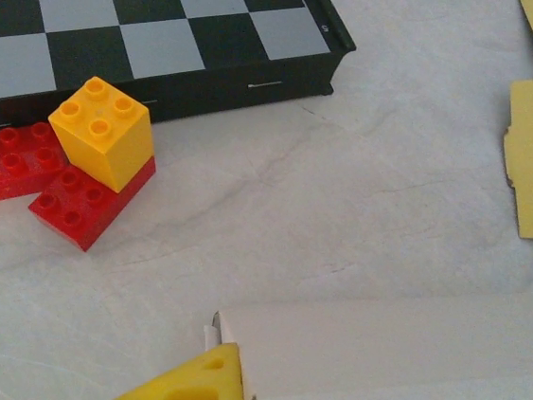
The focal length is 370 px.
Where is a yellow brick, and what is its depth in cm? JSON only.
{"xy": [102, 127], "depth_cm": 16.5}
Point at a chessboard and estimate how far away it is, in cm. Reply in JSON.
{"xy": [188, 57], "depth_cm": 21.0}
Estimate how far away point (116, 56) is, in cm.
20.3
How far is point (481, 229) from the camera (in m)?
0.245
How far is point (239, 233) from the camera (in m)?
0.219
